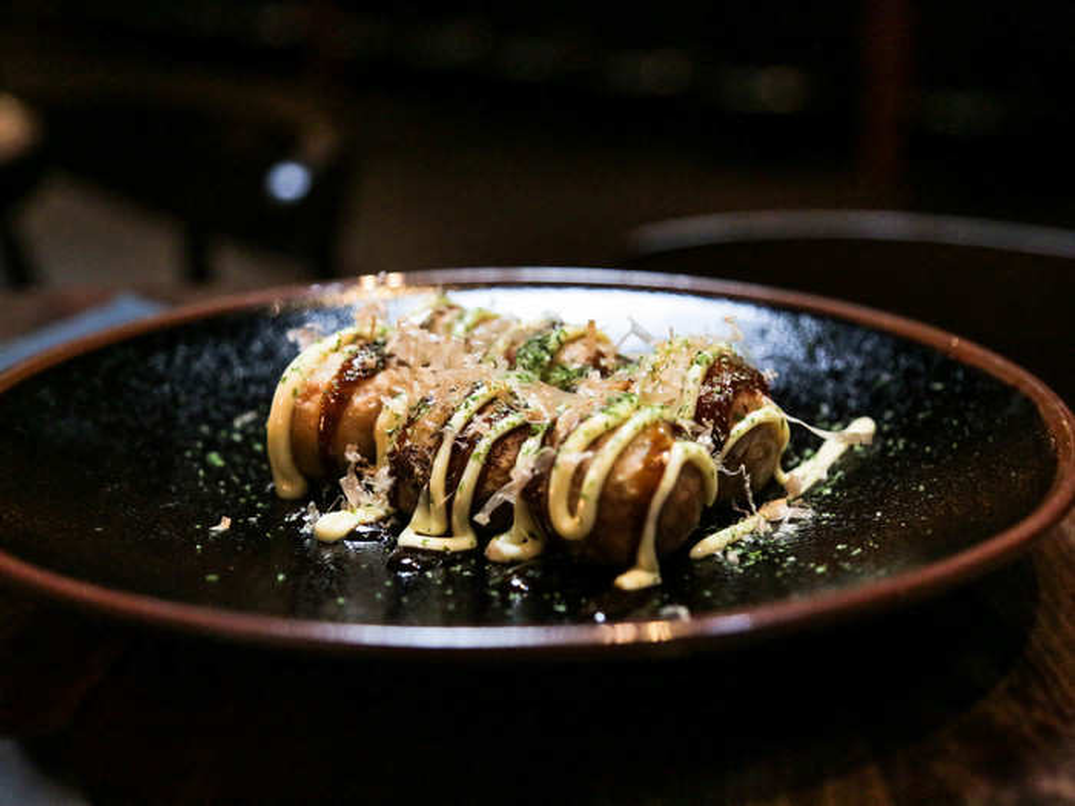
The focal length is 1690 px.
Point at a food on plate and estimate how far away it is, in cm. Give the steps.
Location: (530, 439)
Edge pixels: (272, 416), (866, 439)
Size in pixels = sqrt((866 - 272)^2 + (439 - 416)^2) = 594 px
Real size ≈ 14.1 cm
Depth = focal length * real size / size in pixels = 1690 * 14.1 / 594 = 40.1 cm
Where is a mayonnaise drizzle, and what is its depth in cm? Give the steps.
Location: (286, 410)
Edge pixels: (277, 493), (326, 336)
Size in pixels = sqrt((326 - 277)^2 + (493 - 336)^2) = 164 px
Real size ≈ 4.1 cm
Depth = focal length * real size / size in pixels = 1690 * 4.1 / 164 = 42.2 cm
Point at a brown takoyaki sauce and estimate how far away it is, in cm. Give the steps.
Location: (344, 393)
Edge pixels: (321, 465), (372, 341)
Size in pixels = sqrt((372 - 321)^2 + (465 - 341)^2) = 134 px
Real size ≈ 3.4 cm
Depth = focal length * real size / size in pixels = 1690 * 3.4 / 134 = 42.9 cm
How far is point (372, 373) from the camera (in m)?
0.428
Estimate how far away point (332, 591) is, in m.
0.370
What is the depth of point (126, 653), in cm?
36.0
